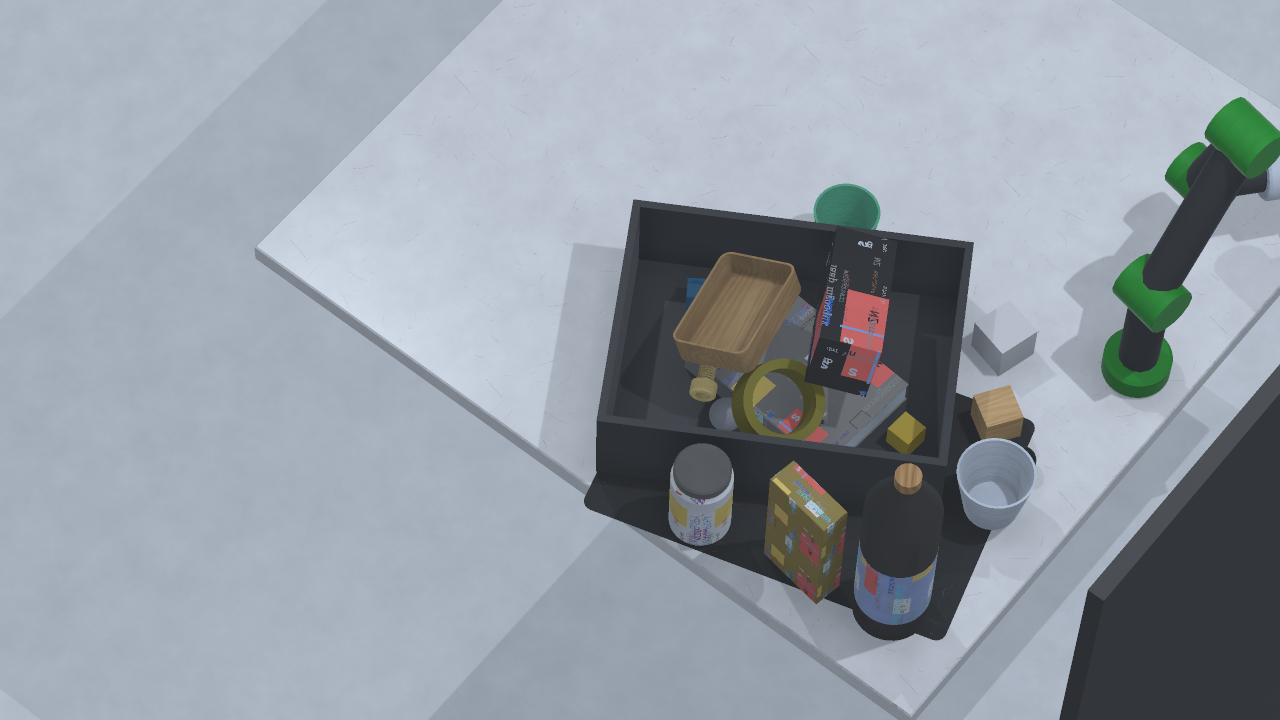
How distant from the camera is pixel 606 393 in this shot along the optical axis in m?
5.15

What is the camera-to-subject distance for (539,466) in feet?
20.56

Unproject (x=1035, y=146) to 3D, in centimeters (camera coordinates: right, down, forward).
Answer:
(47.8, -25.8, 546.7)

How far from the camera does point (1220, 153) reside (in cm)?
500.5

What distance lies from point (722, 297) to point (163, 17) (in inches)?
64.74

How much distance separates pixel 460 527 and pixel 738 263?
1072 mm

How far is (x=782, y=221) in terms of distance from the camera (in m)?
5.27

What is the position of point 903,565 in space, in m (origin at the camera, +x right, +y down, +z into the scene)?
(0.290, 0.226, 4.969)

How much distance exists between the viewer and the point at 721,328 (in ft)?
17.15

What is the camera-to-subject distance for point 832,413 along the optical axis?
17.168ft

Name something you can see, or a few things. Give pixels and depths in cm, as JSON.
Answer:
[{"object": "cup", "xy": [995, 481], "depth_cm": 522.8}, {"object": "tray", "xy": [737, 312], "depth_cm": 523.9}]

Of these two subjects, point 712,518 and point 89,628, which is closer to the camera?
point 712,518

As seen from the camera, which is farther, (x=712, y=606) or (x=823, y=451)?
(x=712, y=606)

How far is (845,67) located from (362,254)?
64.2 centimetres

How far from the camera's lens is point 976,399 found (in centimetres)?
523.7

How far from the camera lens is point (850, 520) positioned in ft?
17.08

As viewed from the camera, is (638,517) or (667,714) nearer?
(638,517)

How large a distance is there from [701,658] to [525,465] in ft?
1.25
